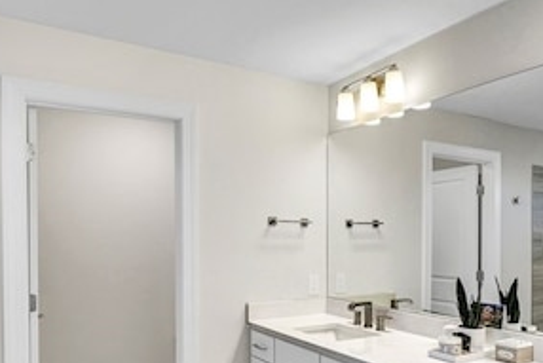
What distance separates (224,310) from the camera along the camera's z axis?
9.63 feet

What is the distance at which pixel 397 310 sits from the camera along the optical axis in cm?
276

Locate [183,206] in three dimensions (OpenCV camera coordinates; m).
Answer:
(-0.46, 0.15, 2.90)

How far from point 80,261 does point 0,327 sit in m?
1.40

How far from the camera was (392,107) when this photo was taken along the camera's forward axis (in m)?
2.74

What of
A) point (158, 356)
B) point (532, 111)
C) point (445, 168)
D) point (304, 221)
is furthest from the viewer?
point (158, 356)

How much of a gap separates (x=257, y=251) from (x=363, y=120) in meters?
0.99

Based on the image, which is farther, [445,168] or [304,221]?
[304,221]

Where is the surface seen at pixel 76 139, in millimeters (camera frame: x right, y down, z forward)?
(-1333, -269, 3878)

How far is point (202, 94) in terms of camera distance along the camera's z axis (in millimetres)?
3002

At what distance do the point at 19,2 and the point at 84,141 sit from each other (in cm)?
156

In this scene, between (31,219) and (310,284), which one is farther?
(310,284)

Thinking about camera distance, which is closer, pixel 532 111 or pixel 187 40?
pixel 532 111

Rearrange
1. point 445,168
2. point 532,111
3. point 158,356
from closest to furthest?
1. point 532,111
2. point 445,168
3. point 158,356

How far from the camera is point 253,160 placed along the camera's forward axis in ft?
10.2

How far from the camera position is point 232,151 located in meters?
3.04

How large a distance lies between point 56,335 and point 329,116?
94.6 inches

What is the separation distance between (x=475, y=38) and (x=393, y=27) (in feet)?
1.29

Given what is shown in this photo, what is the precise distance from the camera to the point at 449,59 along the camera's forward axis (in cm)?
240

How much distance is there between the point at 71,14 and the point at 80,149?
1.52 meters

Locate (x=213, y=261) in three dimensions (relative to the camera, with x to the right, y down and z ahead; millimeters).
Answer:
(-308, 459, 2927)

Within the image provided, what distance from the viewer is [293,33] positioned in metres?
2.59

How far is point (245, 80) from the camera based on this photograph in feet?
10.3
